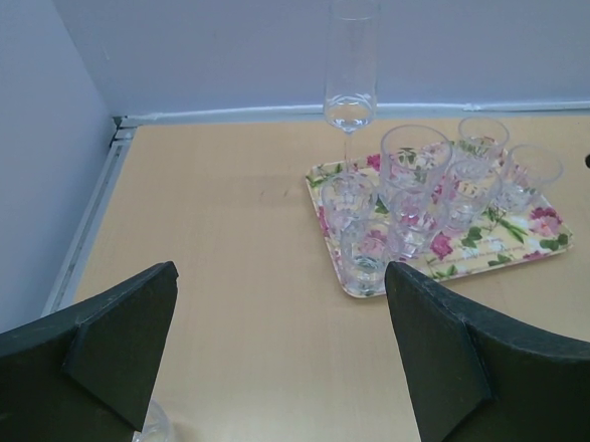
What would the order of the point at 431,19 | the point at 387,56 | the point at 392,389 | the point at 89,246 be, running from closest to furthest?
1. the point at 392,389
2. the point at 89,246
3. the point at 431,19
4. the point at 387,56

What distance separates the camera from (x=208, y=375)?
0.403 metres

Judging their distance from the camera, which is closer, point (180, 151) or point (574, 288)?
point (574, 288)

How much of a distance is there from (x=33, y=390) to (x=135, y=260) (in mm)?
452

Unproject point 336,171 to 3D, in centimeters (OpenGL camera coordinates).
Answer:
(5.9, 7.1, -56.7)

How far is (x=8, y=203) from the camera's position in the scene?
17.82 inches

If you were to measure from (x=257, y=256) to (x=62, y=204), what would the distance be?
29.2 cm

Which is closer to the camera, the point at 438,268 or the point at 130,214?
the point at 438,268

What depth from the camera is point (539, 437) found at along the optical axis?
61mm

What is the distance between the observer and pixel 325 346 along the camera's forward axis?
16.42 inches

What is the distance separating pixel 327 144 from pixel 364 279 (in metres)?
0.244

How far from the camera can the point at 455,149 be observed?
0.585 metres

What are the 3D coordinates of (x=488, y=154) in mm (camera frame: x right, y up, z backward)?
(286, 99, -578)

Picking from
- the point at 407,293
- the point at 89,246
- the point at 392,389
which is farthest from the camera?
the point at 89,246

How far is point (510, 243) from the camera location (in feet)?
1.587

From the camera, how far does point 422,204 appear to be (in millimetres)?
523

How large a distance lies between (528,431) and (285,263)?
0.423 m

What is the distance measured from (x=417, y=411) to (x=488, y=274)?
0.398 metres

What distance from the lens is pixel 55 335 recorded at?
3.15 inches

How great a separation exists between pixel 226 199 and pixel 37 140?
0.826 ft

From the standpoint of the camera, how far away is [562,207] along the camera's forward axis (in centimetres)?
51.9

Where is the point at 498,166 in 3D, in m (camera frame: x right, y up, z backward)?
(0.289, 0.078, -0.557)

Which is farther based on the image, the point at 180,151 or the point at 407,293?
the point at 180,151
